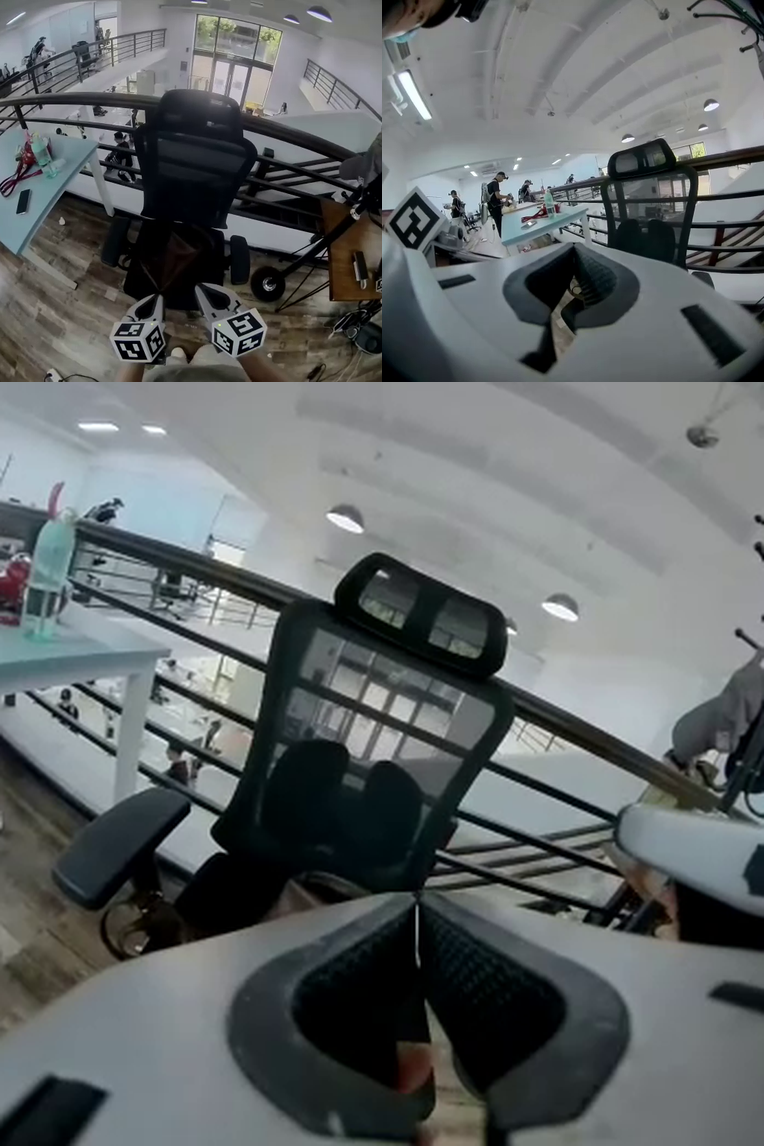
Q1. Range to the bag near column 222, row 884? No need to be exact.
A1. 0.6 metres

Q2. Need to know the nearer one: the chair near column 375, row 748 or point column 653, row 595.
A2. the chair near column 375, row 748

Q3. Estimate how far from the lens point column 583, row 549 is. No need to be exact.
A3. 3.2 metres

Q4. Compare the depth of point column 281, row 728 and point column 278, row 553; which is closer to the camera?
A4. point column 281, row 728

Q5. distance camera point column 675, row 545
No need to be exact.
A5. 2.3 metres

